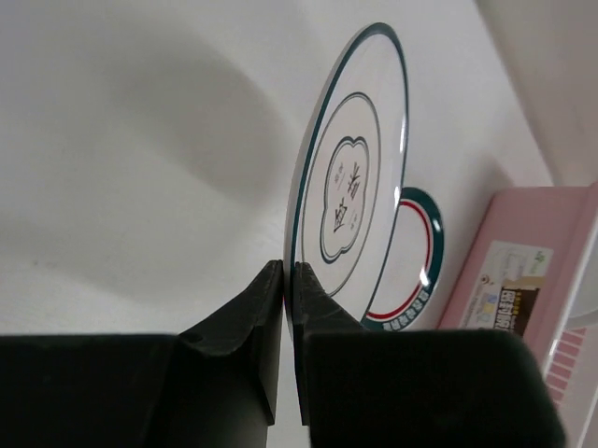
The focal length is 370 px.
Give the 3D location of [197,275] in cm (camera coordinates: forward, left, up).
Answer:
(28.7, 8.2, -3.7)

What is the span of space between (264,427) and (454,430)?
0.064m

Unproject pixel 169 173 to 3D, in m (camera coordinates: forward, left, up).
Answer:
(0.262, 0.095, 0.040)

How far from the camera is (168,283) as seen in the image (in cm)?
27.4

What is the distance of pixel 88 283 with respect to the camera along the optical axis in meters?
0.241

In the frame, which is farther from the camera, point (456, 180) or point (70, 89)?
point (456, 180)

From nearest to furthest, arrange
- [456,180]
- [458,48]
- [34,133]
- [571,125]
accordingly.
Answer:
[34,133] → [458,48] → [456,180] → [571,125]

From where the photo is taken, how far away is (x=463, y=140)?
49.2 cm

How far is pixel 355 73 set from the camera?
0.166 m

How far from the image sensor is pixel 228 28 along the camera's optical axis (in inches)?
10.63

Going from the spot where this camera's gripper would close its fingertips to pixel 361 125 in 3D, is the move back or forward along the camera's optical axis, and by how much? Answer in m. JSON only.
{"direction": "forward", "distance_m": 0.038}

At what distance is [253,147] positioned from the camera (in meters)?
0.300

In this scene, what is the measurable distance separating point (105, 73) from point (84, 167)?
6.1 centimetres

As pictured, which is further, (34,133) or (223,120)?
(223,120)

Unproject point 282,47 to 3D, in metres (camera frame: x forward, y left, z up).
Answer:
(0.300, 0.016, 0.151)

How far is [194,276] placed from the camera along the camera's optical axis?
0.286 meters

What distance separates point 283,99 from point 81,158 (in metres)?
0.162

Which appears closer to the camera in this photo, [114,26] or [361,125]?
[361,125]

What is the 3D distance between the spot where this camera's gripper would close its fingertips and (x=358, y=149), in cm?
8.2

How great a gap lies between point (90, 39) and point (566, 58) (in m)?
0.560

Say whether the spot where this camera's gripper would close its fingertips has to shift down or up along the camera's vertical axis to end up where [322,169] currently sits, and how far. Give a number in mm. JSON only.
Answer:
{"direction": "up", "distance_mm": 43}

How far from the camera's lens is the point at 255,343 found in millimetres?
71

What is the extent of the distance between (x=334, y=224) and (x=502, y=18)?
18.11 inches

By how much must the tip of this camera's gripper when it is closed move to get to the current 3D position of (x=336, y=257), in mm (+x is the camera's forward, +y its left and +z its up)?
(60, -26, 0)

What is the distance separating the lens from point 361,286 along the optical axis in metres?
0.250

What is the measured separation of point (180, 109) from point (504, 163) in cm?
51.9

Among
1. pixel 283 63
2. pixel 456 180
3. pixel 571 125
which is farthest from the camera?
pixel 571 125
